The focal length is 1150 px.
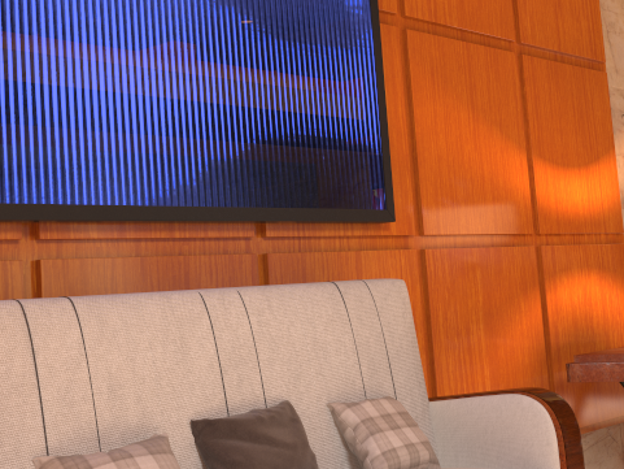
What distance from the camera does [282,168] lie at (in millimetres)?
3487

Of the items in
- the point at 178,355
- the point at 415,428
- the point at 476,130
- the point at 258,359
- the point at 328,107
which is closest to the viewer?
the point at 178,355

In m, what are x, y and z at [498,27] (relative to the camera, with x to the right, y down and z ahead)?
(0.76, -0.84, 4.60)

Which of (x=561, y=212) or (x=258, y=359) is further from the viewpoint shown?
(x=561, y=212)

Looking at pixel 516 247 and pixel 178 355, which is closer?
pixel 178 355

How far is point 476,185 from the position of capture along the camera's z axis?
14.3 feet

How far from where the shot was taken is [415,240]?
4077 mm

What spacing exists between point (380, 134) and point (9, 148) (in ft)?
4.73

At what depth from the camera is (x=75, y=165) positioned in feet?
9.59

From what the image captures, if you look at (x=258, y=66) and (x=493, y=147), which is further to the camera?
(x=493, y=147)

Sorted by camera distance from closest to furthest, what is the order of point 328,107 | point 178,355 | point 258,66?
point 178,355 < point 258,66 < point 328,107

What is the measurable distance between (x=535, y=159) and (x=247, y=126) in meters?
1.72

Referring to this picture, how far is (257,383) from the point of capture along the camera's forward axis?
2973mm

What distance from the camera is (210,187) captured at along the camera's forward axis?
3262 millimetres

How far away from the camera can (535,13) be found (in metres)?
4.83

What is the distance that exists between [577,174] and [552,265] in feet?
1.61

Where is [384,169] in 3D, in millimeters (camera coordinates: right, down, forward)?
(245, -218, 3851)

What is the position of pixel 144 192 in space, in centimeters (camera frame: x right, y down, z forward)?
(-44, -11, 308)

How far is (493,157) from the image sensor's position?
447 cm

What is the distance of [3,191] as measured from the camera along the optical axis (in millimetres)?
2763

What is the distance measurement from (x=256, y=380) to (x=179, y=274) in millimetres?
421

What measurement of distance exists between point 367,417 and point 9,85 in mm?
1258

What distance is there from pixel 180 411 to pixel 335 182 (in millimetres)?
1131
